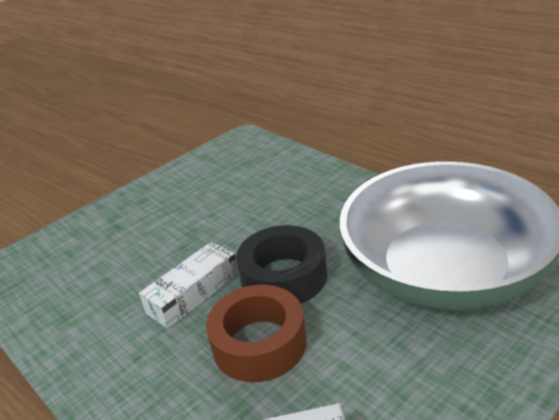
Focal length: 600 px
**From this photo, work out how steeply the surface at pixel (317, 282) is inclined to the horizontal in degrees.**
about 90 degrees

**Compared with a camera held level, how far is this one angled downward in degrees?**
about 34 degrees

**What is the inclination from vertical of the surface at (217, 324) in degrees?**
about 89 degrees

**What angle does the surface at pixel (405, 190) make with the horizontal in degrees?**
about 62 degrees

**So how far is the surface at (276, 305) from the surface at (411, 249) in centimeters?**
about 9 cm

